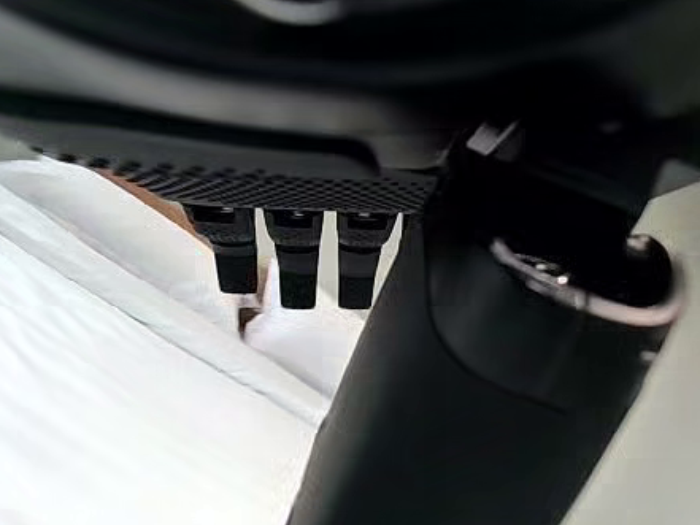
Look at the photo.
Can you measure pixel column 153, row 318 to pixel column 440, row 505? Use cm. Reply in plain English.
Straight line: 76.4 cm.
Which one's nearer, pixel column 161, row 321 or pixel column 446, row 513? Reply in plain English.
The nearer one is pixel column 446, row 513.
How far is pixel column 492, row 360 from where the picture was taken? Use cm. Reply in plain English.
It's about 6.6 cm away.
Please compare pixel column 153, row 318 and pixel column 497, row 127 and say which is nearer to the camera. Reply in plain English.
Pixel column 497, row 127 is closer.
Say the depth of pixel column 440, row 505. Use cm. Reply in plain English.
About 7.3 cm.
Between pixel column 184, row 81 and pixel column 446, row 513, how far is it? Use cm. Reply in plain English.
Straight line: 7.1 cm.
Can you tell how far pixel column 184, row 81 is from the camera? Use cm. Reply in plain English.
5.8 cm.
